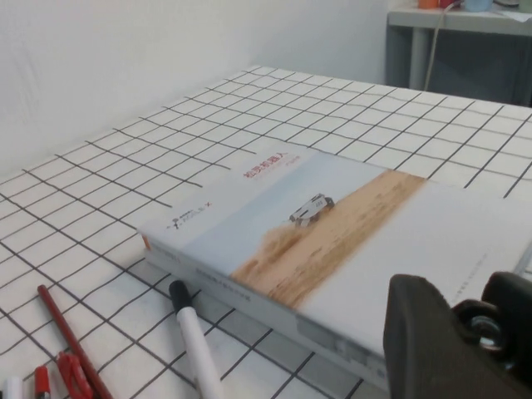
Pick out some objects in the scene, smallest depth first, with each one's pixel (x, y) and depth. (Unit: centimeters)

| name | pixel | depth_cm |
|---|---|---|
| white marker | [208, 383] | 33.5 |
| red cable | [69, 366] | 36.0 |
| white box | [308, 244] | 41.4 |

